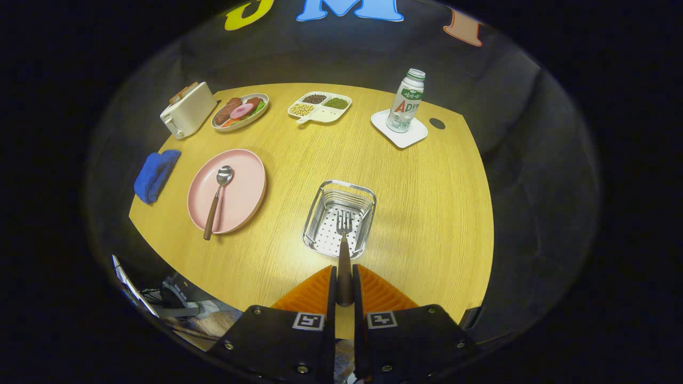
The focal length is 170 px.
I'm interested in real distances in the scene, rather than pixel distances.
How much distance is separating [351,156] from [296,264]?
0.936 feet

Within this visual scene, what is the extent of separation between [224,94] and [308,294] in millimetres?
963

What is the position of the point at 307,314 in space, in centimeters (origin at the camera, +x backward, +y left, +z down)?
(-6.7, 1.9, 6.6)

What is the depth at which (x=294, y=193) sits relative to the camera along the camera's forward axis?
341mm

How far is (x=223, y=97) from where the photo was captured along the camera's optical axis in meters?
0.519

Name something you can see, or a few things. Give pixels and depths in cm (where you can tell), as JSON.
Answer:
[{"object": "pink plate", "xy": [246, 186], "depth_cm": 33.4}, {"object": "fork", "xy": [344, 251]}, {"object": "spoon", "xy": [217, 200], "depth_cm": 28.9}, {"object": "wooden table", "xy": [427, 214], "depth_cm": 32.4}, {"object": "wire cutlery holder", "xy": [327, 231]}]

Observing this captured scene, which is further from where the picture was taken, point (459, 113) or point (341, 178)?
point (459, 113)

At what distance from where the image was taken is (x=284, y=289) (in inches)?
9.77

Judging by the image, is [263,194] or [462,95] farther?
[462,95]

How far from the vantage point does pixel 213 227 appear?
28.2cm

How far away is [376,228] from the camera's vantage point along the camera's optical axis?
309 mm

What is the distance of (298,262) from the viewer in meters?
0.275

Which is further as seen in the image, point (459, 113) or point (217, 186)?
point (459, 113)

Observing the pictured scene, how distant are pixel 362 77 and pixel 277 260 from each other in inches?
28.10

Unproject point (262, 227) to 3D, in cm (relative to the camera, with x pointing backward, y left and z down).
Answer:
(-30.3, 15.9, 6.2)

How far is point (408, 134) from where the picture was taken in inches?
16.62

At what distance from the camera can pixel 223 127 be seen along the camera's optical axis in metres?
0.380

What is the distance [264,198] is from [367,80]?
602 millimetres
